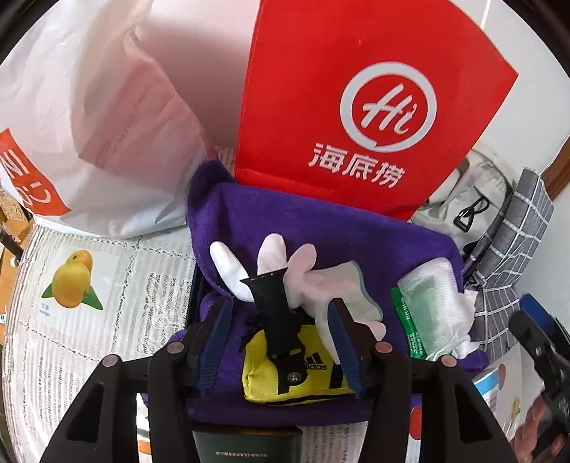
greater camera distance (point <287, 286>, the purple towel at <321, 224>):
The purple towel at <321, 224>
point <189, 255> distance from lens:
21cm
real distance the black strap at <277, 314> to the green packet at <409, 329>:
16cm
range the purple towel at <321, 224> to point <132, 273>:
20cm
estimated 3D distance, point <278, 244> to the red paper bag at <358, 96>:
14cm
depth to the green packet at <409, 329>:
21cm
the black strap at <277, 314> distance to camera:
15cm
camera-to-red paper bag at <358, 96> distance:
15cm
